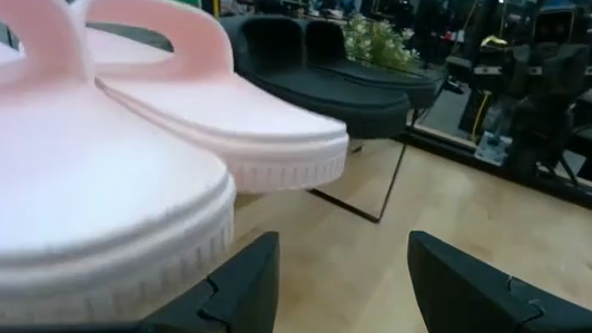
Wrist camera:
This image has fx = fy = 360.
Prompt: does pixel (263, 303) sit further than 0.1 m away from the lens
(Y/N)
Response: N.

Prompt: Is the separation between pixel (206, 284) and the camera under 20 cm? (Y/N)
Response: Y.

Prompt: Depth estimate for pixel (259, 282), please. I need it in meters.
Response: ~0.076 m.

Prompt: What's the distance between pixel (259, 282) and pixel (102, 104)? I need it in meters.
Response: ~0.122 m.

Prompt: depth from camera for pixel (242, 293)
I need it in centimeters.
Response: ~6.7 cm.

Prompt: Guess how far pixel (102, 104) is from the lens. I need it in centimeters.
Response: ~15.8 cm.

